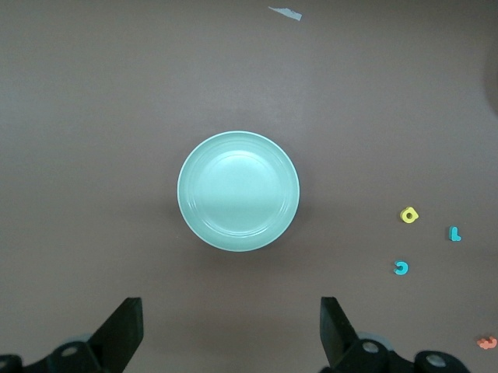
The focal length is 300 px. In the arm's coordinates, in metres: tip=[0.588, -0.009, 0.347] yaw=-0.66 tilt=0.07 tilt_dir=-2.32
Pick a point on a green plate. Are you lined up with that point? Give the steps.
Green plate: pixel (239, 182)
Where the gripper would land: (246, 194)
Error right in the picture ≈ -0.012 m
Error up in the picture ≈ 0.021 m
Picture right, in the arm's axes = (cos(yaw), sin(yaw)) = (cos(-0.66), sin(-0.66)) = (0.790, -0.613)
Picture up, in the arm's axes = (-sin(yaw), cos(yaw)) = (0.613, 0.790)
Move = error right × picture right + error up × picture up = -0.012 × (0.790, -0.613) + 0.021 × (0.613, 0.790) = (0.003, 0.024) m
Goal = tip + move = (0.588, -0.009) + (0.003, 0.024) = (0.591, 0.015) m
Length of the move = √(0.003² + 0.024²) = 0.024 m
Lined up (within 0.02 m)? 0.024 ≥ 0.02, so no
